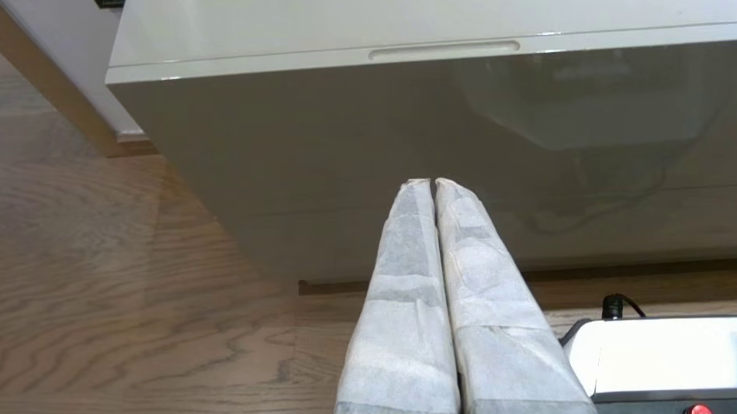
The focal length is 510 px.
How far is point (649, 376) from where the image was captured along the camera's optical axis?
1.957ft

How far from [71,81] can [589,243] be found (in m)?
0.94

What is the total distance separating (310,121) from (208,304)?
1.965 feet

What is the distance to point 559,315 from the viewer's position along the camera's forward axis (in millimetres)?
873

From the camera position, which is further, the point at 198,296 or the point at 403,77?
the point at 198,296

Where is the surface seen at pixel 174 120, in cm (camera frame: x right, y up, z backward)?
(-17.5, 7.7, -46.0)

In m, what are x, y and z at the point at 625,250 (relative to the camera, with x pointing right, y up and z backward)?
(0.408, -0.069, -0.780)

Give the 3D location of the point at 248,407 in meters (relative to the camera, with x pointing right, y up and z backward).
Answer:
(-0.206, -0.345, -0.856)

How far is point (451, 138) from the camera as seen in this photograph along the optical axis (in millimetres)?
498

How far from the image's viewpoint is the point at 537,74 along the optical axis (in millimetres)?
419

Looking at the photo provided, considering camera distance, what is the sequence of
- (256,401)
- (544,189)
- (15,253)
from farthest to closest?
(15,253) → (256,401) → (544,189)

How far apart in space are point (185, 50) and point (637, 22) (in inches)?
14.64

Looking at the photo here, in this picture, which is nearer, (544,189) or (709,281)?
(544,189)

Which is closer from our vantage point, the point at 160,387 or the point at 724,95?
the point at 724,95

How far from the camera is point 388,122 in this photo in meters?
0.47

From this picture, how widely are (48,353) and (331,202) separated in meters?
0.69

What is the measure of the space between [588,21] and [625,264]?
591mm

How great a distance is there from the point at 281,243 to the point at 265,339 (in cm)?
27.3

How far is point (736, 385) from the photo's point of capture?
0.58 meters

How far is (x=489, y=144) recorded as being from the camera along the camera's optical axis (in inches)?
20.01

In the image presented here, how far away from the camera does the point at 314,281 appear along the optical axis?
2.983ft

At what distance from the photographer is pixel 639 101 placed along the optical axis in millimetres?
451

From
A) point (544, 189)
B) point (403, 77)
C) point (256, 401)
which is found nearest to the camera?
point (403, 77)
